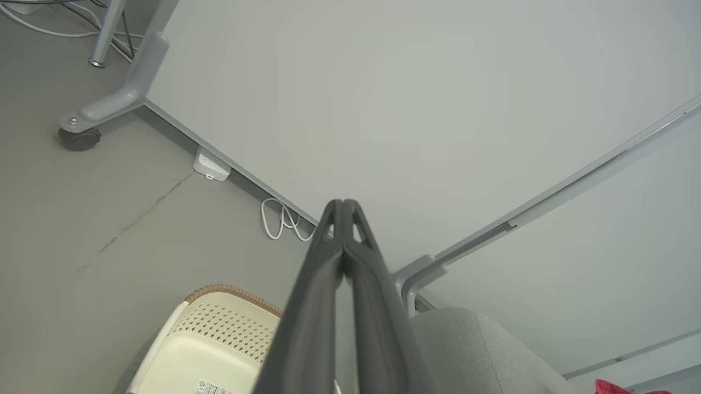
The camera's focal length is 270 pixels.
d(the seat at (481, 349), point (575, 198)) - 21 inches
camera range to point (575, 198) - 30 inches
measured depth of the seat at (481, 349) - 22 inches
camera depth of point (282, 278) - 28 inches
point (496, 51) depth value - 22 inches
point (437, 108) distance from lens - 25 inches
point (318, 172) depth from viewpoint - 29 inches
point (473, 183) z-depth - 29 inches
